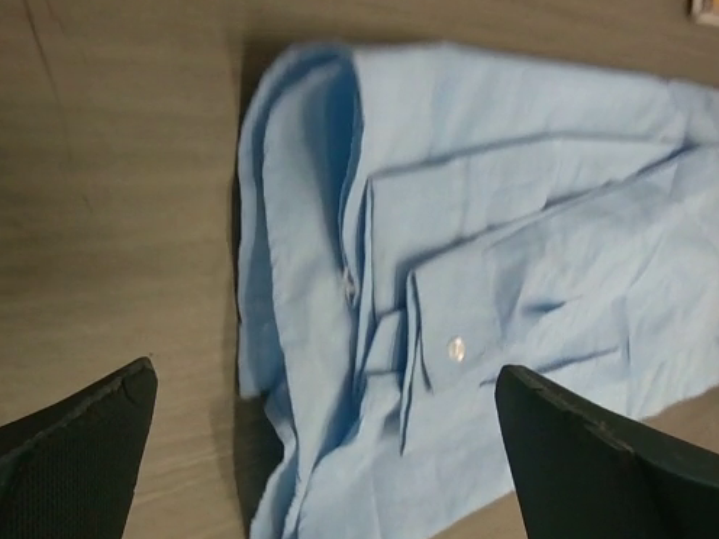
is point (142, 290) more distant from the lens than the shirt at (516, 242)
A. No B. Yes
A.
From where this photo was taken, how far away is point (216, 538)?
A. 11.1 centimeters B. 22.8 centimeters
B.
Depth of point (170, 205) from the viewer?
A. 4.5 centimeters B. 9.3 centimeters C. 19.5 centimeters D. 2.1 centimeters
C.
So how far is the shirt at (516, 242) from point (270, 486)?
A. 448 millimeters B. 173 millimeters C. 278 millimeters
B.
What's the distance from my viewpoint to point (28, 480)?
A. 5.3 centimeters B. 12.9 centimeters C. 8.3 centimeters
C.
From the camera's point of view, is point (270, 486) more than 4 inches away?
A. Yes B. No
A.
